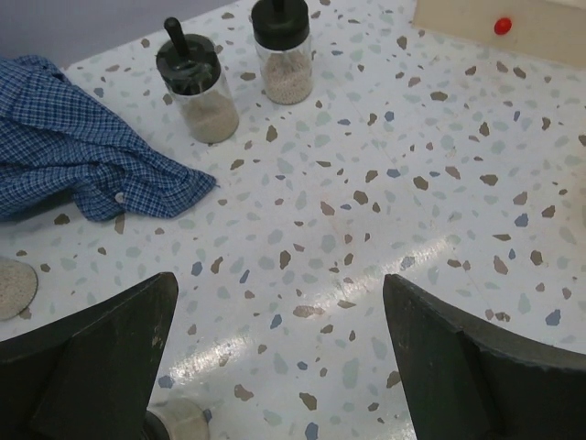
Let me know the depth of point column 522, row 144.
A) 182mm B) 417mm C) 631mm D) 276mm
B)
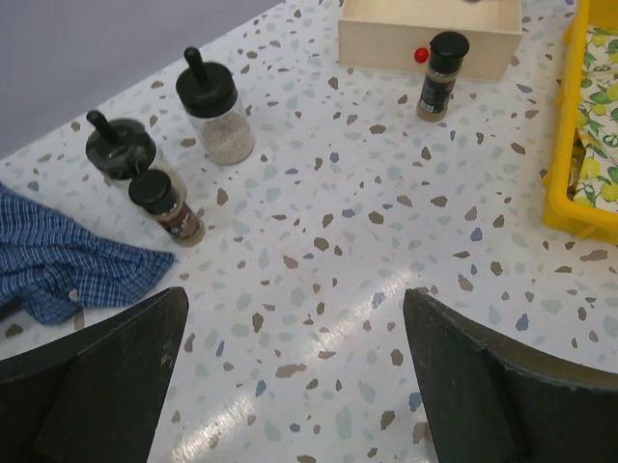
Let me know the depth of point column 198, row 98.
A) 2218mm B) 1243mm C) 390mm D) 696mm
C)
